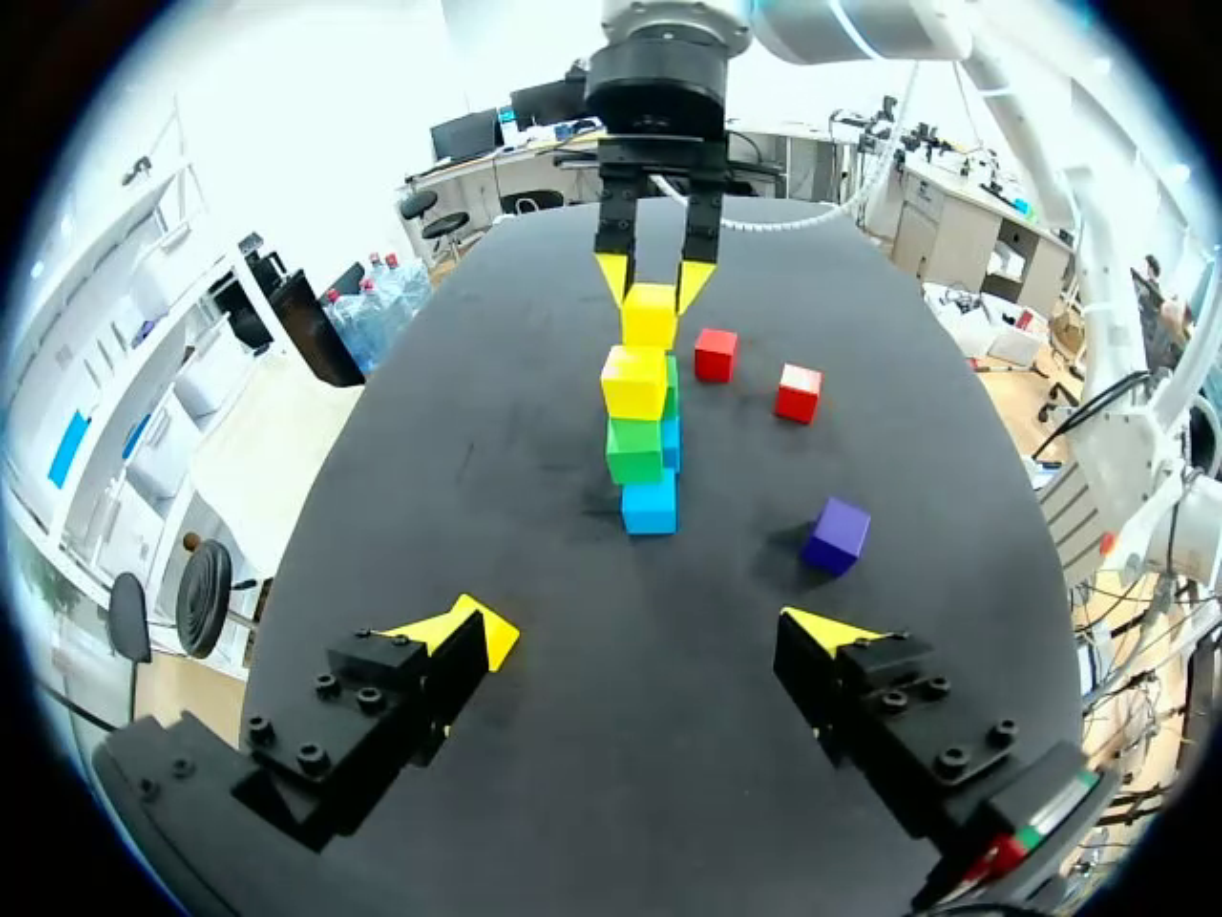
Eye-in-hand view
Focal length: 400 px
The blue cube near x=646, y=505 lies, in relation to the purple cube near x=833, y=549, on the left side of it in the image.
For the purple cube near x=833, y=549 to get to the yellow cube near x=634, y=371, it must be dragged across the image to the left.
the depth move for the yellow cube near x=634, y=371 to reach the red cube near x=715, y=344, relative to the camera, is farther
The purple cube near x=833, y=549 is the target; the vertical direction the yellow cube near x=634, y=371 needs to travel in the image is down.
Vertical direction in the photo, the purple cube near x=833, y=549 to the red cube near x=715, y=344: up.
